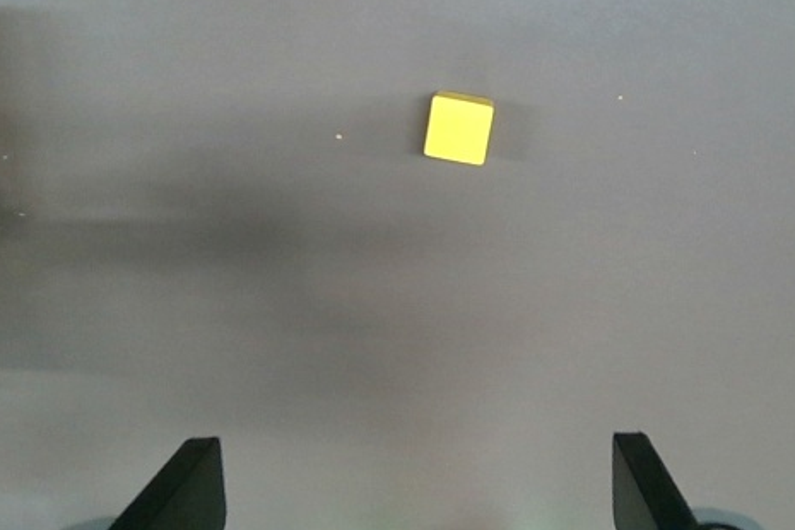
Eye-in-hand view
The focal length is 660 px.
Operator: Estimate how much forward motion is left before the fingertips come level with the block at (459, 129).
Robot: about 37.8 cm
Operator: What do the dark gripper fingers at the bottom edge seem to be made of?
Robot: Black plastic or rubber
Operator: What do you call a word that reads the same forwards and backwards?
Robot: A word that reads the same in both directions is called a palindrome.
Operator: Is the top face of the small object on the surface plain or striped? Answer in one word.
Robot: Plain
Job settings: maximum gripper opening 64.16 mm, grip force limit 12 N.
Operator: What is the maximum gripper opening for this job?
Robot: The maximum gripper opening is 64.16 mm.
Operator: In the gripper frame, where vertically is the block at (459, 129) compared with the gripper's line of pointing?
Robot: up by 7.8 cm
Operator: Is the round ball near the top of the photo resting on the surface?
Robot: It's a cube, not a ball.
